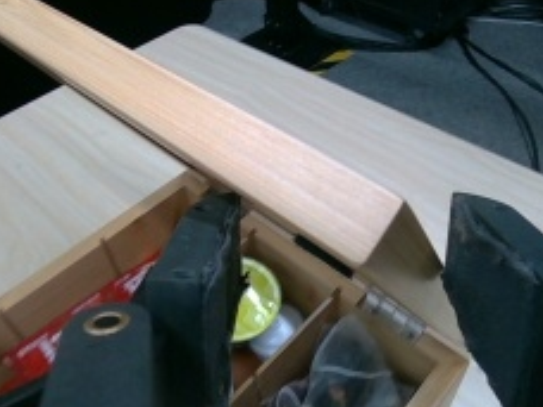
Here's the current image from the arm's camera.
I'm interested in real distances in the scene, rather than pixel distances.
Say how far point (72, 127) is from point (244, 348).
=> about 34.8 cm
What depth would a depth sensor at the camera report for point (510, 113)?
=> about 150.3 cm
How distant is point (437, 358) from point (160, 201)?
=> about 20.4 cm
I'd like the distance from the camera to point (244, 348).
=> about 31.1 cm
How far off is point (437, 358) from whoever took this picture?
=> about 26.6 cm
